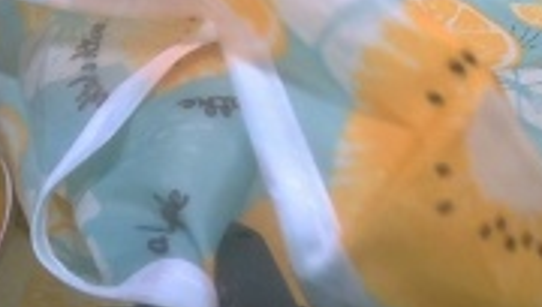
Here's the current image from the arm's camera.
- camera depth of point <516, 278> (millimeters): 106
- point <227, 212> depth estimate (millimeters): 107
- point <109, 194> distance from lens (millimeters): 104
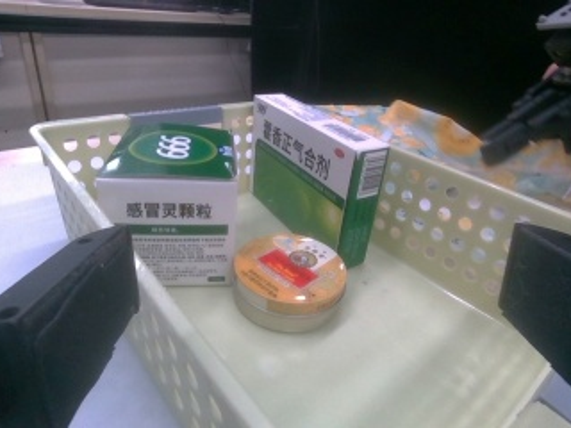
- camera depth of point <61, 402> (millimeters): 60
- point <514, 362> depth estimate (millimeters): 223
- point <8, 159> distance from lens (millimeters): 434
